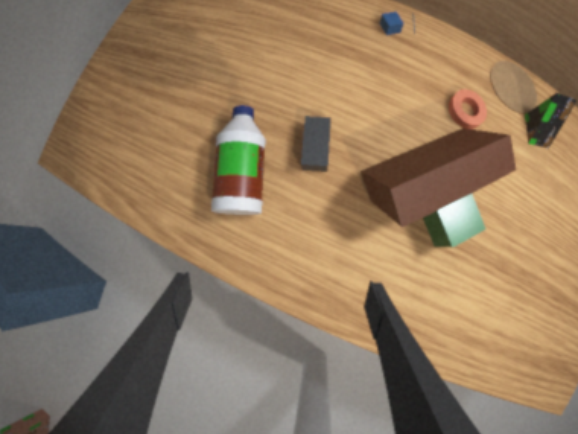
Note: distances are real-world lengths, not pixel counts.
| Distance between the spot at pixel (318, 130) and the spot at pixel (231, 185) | 13.4 cm |
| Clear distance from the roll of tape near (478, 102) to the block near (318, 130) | 19.0 cm |
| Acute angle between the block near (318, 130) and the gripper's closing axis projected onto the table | 87° |
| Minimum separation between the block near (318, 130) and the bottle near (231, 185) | 4.8 cm |
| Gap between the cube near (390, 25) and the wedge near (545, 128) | 25.3 cm |
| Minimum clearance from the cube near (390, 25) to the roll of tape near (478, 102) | 13.9 cm |
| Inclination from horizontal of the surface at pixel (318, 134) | 0° |
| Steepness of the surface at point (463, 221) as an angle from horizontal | 0° |
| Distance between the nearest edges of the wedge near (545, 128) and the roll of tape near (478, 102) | 9.3 cm |
